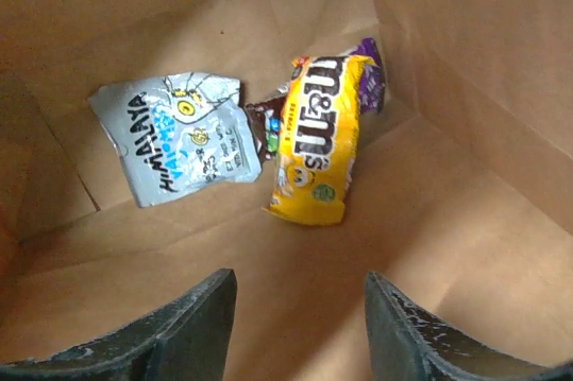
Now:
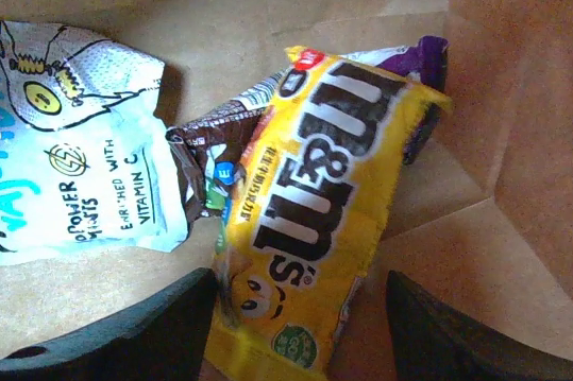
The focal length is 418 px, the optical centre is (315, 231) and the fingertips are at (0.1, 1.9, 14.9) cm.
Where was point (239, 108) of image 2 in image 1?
[277, 92]
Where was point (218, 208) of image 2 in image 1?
[275, 153]
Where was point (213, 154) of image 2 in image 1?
[268, 115]
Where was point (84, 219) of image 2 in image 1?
[209, 168]
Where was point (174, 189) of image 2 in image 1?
[251, 145]
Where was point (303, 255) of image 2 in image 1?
[320, 152]
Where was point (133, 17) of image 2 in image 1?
[222, 62]
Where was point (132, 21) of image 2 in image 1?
[221, 64]
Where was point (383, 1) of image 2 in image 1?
[342, 27]
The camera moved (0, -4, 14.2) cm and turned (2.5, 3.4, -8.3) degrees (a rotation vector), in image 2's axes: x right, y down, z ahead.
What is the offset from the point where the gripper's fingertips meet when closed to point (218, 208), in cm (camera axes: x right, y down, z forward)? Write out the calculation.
Match in image 1: (275, 153)
Lens distortion: small
Corrected for the turn = (275, 153) rotated by (-2.5, -3.4, 8.3) degrees = (261, 164)
Parallax in y = 164 - 208 = -44 px
Pixels from centre = 164 - 231 = -67 px
Depth = (focal length * move down - pixels from centre * move ahead) / parallax = (418 * (-4) - (-67) * 14.2) / (-44) = (-1672 - (-951.4)) / (-44) = -720.6 / (-44) = 16.4 cm
Right of the camera = (x - centre x) * depth / focal length = (218 - 315) * 16.4 / 418 = -3.8 cm
Down from the camera = (y - centre y) * depth / focal length = (208 - 231) * 16.4 / 418 = -0.9 cm
Offset = (right, down, depth) - fingertips = (-3.8, -0.9, 16.4) - (0.1, 1.9, 14.9) = (-3.9, -2.8, 1.5) cm
Between the fingers? no
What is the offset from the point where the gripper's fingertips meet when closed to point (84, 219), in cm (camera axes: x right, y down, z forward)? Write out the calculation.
Match in image 1: (209, 168)
Lens distortion: small
Corrected for the turn = (209, 168) rotated by (-2.5, -3.4, 8.3) degrees = (192, 169)
Parallax in x = 192 - 84 = 108 px
Pixels from centre = 192 - 315 = -123 px
Depth = (focal length * move right - pixels from centre * move ahead) / parallax = (418 * 0 - (-123) * 14.2) / 108 = (0 - (-1746.6)) / 108 = 1746.6 / 108 = 16.2 cm
Right of the camera ~ -9.1 cm
Down from the camera ~ -0.5 cm
Offset = (right, down, depth) - fingertips = (-9.1, -0.5, 16.2) - (0.1, 1.9, 14.9) = (-9.2, -2.4, 1.3) cm
Between the fingers? no
